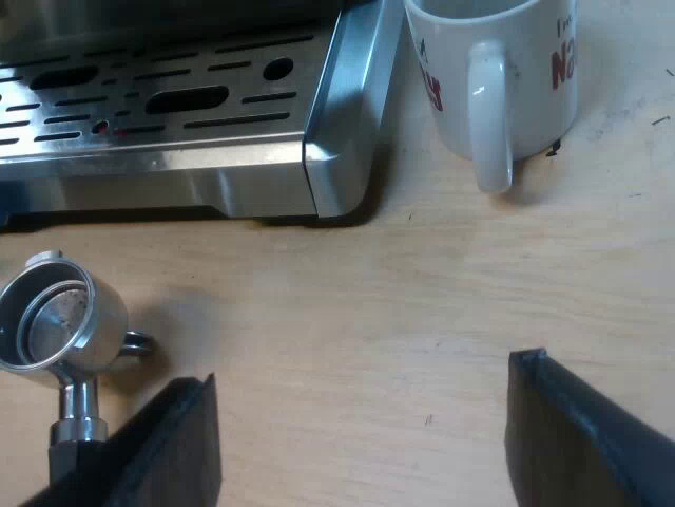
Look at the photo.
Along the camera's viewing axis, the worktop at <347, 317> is 33.9cm out.
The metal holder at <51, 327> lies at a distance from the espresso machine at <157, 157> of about 10.9cm.
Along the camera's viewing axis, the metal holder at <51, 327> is 33.2cm out.
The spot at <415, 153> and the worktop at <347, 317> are 11.5cm apart.
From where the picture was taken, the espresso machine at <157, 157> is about 36.9cm away.
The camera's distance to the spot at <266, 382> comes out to 33.1cm.
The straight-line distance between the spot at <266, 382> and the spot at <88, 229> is 18.9cm.
